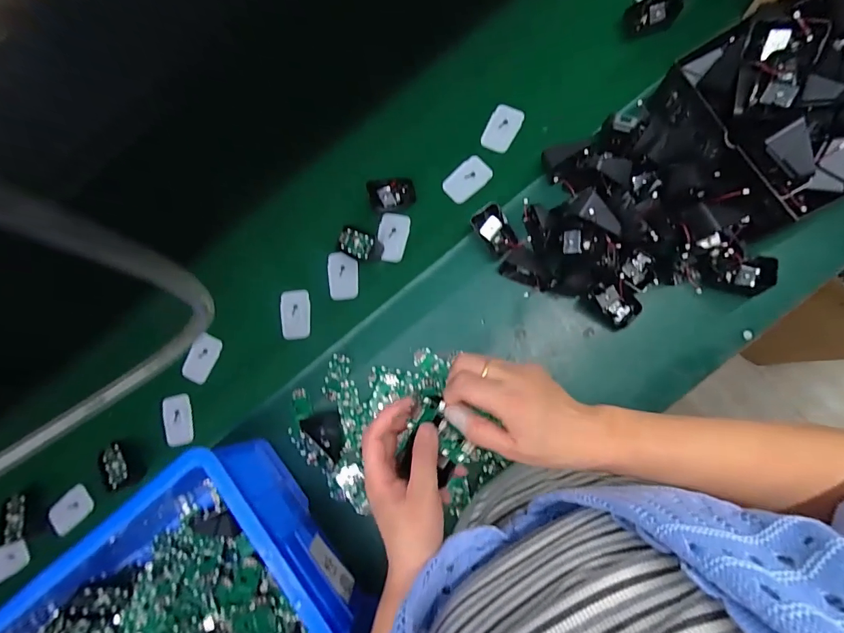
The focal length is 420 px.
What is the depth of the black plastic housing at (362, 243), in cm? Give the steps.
Edges: (338, 236), (381, 255)
Physical size ~ 6.9 cm
Size in pixels = sqrt((381 - 338)**2 + (255 - 236)**2) = 47 px
Depth = focal length * physical size / size in pixels = 420 * 6.9 / 47 = 61.7 cm
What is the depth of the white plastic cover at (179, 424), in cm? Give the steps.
Edges: (175, 395), (181, 446)
Physical size ~ 7.8 cm
Size in pixels = sqrt((181 - 175)**2 + (446 - 395)**2) = 51 px
Depth = focal length * physical size / size in pixels = 420 * 7.8 / 51 = 64.2 cm
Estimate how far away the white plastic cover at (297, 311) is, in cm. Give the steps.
Edges: (293, 290), (297, 340)
Physical size ~ 7.5 cm
Size in pixels = sqrt((297 - 293)**2 + (340 - 290)**2) = 50 px
Depth = focal length * physical size / size in pixels = 420 * 7.5 / 50 = 63.0 cm
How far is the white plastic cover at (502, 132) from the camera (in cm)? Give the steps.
Edges: (513, 107), (491, 151)
Physical size ~ 7.3 cm
Size in pixels = sqrt((513 - 491)**2 + (151 - 107)**2) = 49 px
Depth = focal length * physical size / size in pixels = 420 * 7.3 / 49 = 62.6 cm
